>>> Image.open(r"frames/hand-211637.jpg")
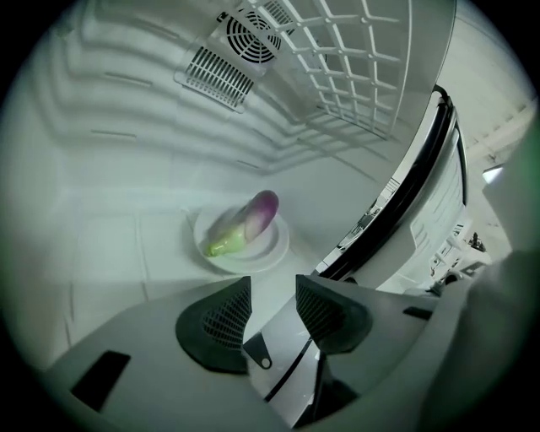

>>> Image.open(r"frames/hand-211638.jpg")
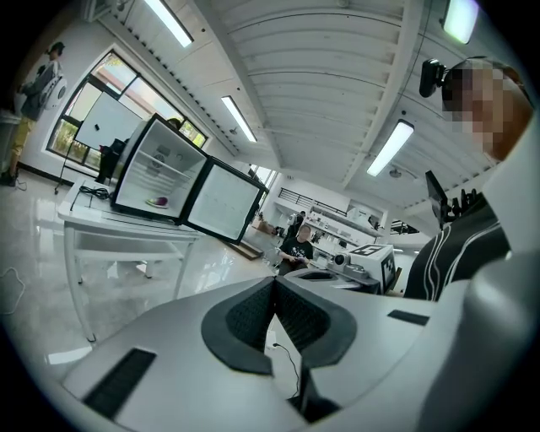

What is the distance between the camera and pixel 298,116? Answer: 195.2 cm
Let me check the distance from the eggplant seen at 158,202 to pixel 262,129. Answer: 264.8 cm
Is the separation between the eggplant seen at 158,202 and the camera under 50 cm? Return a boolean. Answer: false
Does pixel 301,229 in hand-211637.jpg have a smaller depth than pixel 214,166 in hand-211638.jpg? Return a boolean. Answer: true
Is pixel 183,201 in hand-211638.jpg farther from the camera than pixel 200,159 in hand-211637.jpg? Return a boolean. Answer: true
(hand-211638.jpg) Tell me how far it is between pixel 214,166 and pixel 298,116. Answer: 210.9 cm
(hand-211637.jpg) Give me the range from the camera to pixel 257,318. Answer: 10.5 cm
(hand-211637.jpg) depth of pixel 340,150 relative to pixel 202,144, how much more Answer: 4.6 cm
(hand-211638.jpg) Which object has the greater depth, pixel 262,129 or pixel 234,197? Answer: pixel 262,129
